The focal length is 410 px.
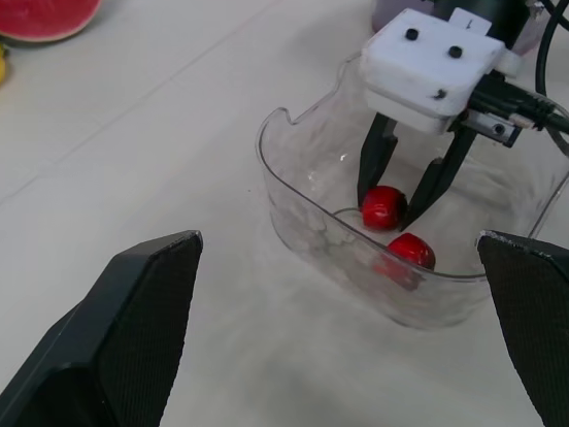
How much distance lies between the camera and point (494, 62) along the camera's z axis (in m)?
0.153

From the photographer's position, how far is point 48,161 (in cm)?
31.5

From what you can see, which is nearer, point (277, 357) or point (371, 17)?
point (277, 357)

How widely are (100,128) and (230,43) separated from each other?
16.0cm

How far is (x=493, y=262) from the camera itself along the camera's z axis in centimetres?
9.4

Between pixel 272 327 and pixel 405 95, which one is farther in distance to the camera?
pixel 272 327

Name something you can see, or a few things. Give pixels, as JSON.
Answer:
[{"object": "clear bowl", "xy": [302, 187]}]

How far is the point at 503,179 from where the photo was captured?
0.941ft

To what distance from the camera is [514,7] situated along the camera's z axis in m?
0.183

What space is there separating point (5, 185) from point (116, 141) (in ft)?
0.271

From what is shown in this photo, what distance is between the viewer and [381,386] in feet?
0.676

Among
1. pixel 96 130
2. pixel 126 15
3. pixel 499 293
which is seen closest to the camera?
pixel 499 293

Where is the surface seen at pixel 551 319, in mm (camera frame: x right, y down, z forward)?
(48, 19, 70)

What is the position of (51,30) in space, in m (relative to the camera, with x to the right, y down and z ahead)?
(-0.233, -0.183, 0.412)

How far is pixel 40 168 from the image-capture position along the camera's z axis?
31.0 centimetres

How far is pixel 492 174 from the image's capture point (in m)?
0.290

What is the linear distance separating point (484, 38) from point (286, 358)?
177 mm

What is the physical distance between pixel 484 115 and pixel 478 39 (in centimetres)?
3.4
